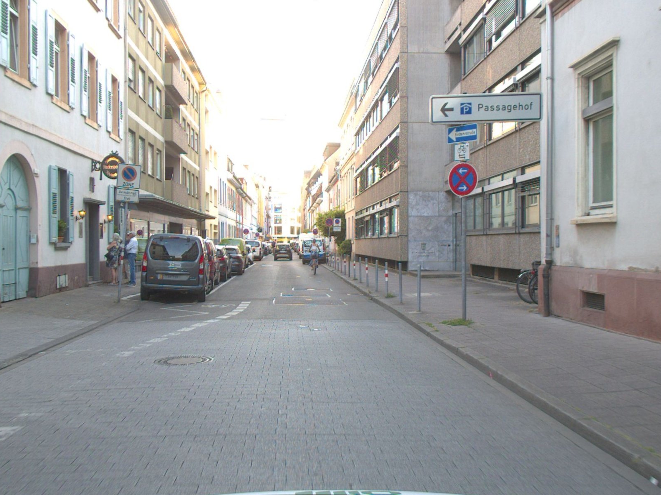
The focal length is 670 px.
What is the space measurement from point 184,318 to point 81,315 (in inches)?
89.7

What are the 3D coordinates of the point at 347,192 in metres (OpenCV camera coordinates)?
(1.50, -4.83, 60.88)

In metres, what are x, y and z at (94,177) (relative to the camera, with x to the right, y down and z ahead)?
(-7.70, -2.20, 21.59)

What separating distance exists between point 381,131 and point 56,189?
22.2m

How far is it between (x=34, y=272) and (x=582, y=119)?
13.2m

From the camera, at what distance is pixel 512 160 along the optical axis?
2153 centimetres

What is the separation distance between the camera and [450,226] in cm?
3086

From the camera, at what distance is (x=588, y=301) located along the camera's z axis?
38.5 ft

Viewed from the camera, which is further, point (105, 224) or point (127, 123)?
point (127, 123)

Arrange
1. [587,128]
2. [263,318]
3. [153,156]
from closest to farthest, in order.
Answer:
1. [587,128]
2. [263,318]
3. [153,156]

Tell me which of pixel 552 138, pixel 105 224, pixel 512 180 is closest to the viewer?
pixel 552 138

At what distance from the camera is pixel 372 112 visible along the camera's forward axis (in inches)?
1628

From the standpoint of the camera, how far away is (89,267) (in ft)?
68.5

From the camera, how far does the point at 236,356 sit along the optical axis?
29.9 feet

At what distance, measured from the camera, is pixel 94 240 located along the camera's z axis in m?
22.0

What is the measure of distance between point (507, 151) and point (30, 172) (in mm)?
14422

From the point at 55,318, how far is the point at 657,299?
11057 mm

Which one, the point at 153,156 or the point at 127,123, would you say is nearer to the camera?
the point at 127,123

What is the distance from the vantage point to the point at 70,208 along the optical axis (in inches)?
749

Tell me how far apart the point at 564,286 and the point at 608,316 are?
67.9 inches

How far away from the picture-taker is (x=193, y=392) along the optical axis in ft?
22.6

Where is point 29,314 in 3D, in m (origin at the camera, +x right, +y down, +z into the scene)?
(-6.24, 1.33, 13.68)

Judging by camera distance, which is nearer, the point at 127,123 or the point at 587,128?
the point at 587,128
